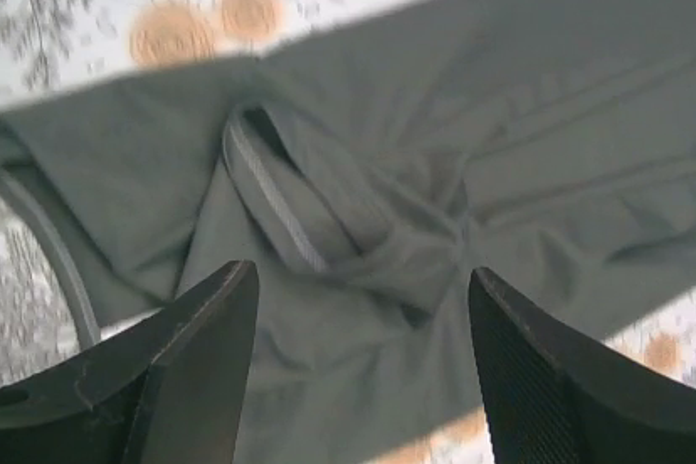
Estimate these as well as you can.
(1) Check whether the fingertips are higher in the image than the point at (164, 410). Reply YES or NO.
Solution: YES.
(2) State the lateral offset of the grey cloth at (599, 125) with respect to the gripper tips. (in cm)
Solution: 14.6 right
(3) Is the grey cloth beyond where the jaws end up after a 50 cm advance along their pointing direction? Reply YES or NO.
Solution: NO.
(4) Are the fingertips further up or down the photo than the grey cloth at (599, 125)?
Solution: Down.
